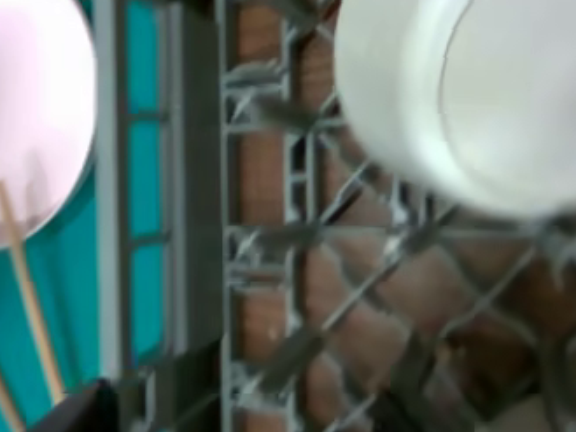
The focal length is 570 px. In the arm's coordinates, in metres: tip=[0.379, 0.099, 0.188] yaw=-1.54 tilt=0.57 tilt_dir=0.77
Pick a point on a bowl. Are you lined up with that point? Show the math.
Bowl: at (531, 39)
Where the gripper would land: (403, 270)
Gap right in the image: about 0.047 m
Gap up in the image: about 0.078 m
Image right, in the arm's axes = (cos(yaw), sin(yaw)) = (cos(-1.54), sin(-1.54)) = (0.031, -1.000)
Image up, in the arm's axes = (-sin(yaw), cos(yaw)) = (1.000, 0.031)
Move = gap right * image right + gap up * image up = 0.047 * (0.031, -1.000) + 0.078 * (1.000, 0.031) = (0.079, -0.045) m
Goal = tip + move = (0.379, 0.099) + (0.079, -0.045) = (0.458, 0.054) m
Length of the move = sqrt(0.079^2 + (-0.045)^2) = 0.091 m
Lined up (within 0.02 m)? 0.091 >= 0.02, so no
